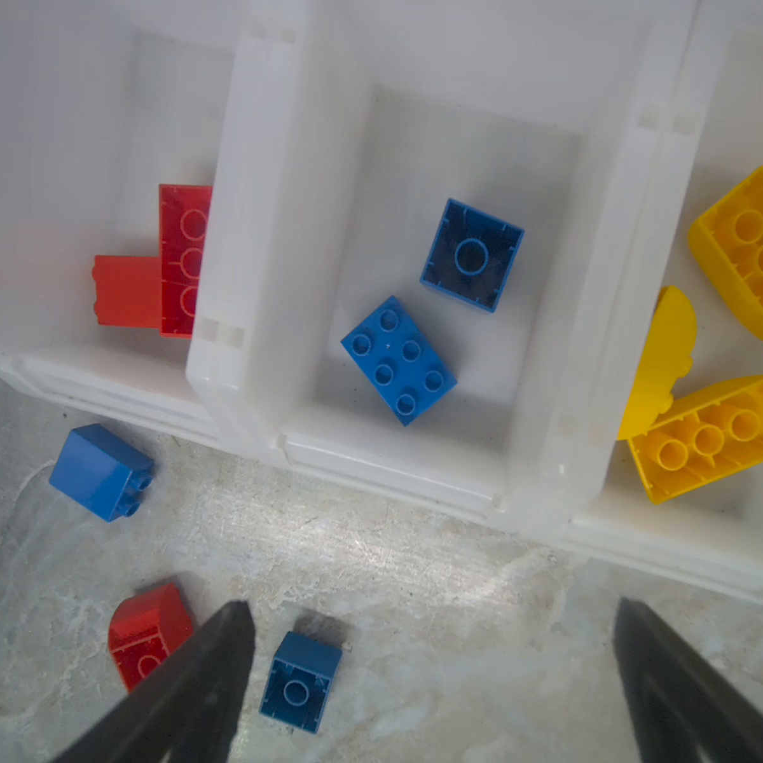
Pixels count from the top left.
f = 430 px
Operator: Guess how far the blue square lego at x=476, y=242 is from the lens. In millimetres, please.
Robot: ~168 millimetres
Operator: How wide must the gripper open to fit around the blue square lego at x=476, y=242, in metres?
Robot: ~0.032 metres
